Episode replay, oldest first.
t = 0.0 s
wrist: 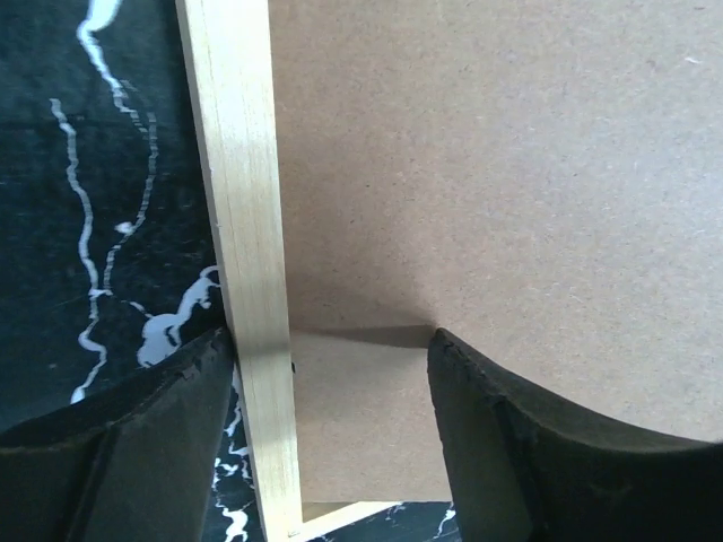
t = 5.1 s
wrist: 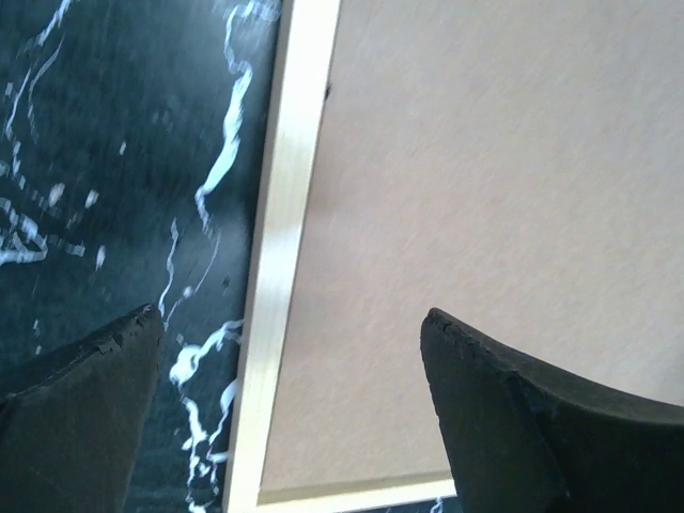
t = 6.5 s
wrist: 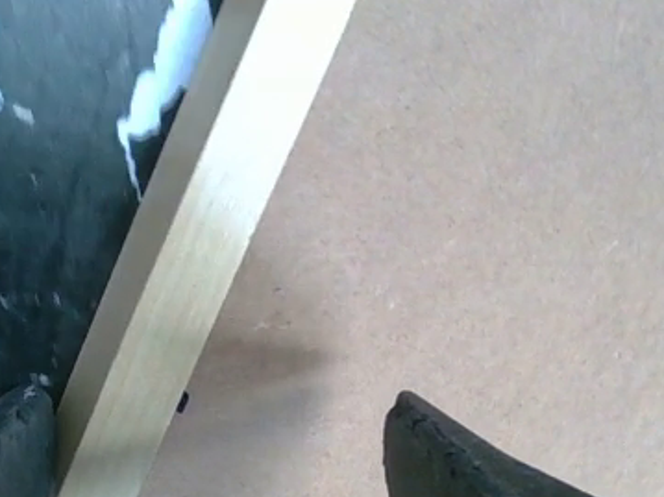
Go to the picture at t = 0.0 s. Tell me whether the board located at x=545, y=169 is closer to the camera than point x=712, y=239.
Yes.

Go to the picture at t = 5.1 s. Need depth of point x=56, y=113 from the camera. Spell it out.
Fifteen centimetres.

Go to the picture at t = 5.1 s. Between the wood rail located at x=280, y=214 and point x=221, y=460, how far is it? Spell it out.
Fourteen centimetres.

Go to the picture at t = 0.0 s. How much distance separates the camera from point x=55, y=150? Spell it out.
Ten centimetres.

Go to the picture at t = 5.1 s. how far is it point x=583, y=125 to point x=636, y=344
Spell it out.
Sixteen centimetres.

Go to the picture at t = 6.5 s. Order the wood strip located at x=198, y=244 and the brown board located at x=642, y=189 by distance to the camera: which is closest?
The wood strip.

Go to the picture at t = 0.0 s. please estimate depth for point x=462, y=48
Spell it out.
Twelve centimetres.

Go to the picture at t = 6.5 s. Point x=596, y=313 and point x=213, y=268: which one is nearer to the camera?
Point x=213, y=268.

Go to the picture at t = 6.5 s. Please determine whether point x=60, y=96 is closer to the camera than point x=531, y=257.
Yes.

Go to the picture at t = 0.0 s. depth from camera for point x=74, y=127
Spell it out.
Ten centimetres.

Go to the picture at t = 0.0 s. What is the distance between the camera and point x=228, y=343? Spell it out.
Fourteen centimetres.

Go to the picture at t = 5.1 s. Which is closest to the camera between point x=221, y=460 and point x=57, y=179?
Point x=57, y=179.

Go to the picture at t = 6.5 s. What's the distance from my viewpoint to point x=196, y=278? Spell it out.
Fourteen centimetres.

